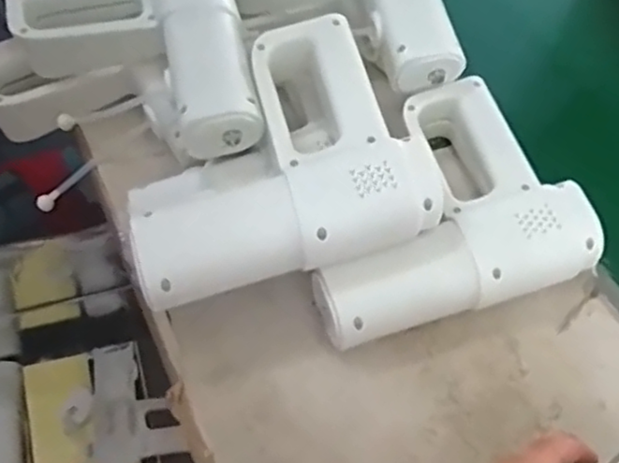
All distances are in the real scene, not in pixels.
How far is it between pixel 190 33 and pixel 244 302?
0.708 ft

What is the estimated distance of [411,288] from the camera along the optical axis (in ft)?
1.557

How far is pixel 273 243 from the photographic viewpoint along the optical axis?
1.462 feet

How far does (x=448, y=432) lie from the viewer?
1.588 feet

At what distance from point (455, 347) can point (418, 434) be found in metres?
0.072

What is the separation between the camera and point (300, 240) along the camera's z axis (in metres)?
0.446

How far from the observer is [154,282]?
16.81 inches

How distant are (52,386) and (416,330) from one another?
0.757 metres

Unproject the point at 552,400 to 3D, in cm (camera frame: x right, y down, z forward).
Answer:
(17.3, 12.0, 49.8)

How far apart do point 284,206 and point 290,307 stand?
102mm

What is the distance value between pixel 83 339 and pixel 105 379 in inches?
3.27

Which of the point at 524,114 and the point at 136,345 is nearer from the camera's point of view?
the point at 524,114

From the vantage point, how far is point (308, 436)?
0.473 m

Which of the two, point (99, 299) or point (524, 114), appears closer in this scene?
point (524, 114)

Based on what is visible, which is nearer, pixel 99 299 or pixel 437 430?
pixel 437 430

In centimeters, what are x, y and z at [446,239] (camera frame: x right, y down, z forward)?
(9.7, 0.6, 48.8)

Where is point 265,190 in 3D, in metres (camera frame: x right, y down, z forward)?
(-0.030, -0.028, 0.459)

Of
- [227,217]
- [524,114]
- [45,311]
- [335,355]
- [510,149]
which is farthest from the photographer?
[45,311]

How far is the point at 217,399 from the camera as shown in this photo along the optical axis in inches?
18.85

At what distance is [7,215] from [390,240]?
120.1cm

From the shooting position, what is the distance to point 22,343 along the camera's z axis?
111.7cm

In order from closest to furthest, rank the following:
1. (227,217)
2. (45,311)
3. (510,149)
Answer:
1. (227,217)
2. (510,149)
3. (45,311)

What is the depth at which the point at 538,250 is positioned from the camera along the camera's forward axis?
495 millimetres
